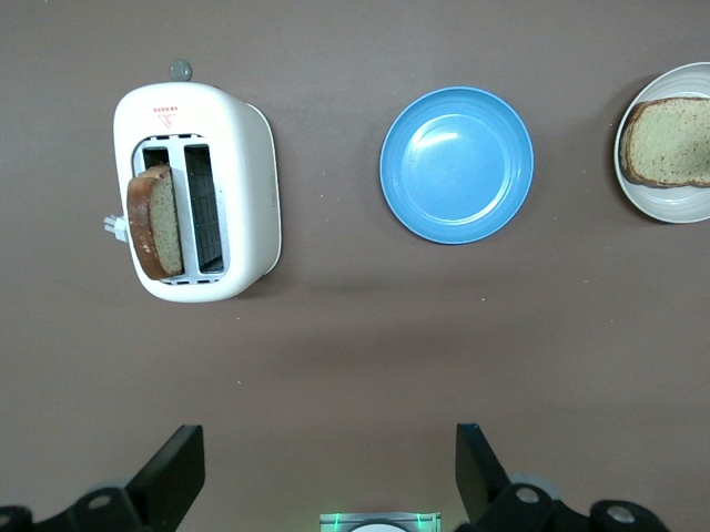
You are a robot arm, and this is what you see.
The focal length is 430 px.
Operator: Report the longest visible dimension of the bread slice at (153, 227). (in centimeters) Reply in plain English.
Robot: It's 10.3 cm long.
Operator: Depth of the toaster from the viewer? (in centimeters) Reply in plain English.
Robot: It's about 41.2 cm away.
